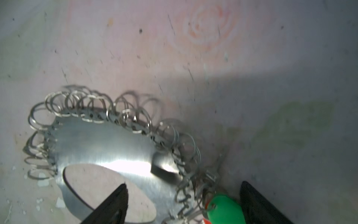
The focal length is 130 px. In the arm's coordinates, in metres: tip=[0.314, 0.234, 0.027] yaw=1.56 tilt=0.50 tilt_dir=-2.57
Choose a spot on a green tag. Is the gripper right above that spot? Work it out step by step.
Green tag: at (222, 209)
Where the gripper would land: (185, 179)
Error right in the image ≈ 0.030 m
Error up in the image ≈ -0.014 m
Image right, in the arm's axes = (cos(yaw), sin(yaw)) = (cos(1.56), sin(1.56)) = (0.011, 1.000)
Image up, in the arm's axes = (-sin(yaw), cos(yaw)) = (-1.000, 0.011)
Move = error right × image right + error up × image up = 0.030 × (0.011, 1.000) + (-0.014) × (-1.000, 0.011) = (0.014, 0.030) m
Target = tip + move = (0.314, 0.234) + (0.014, 0.030) = (0.328, 0.264) m
Distance to move = √(0.014² + 0.030²) = 0.033 m
Lined up (within 0.02 m)? 0.033 ≥ 0.02, so no
